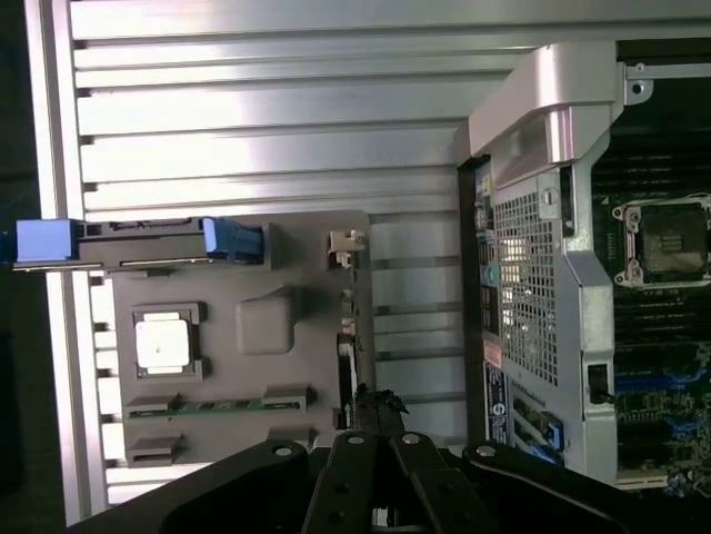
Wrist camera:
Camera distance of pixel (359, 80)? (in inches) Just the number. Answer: 14.7
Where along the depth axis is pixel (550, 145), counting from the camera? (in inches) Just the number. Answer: 8.8
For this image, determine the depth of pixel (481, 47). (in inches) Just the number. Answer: 14.7
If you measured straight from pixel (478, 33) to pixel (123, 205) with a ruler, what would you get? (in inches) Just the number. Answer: 13.3
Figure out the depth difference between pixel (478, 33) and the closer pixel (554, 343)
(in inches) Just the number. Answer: 5.2
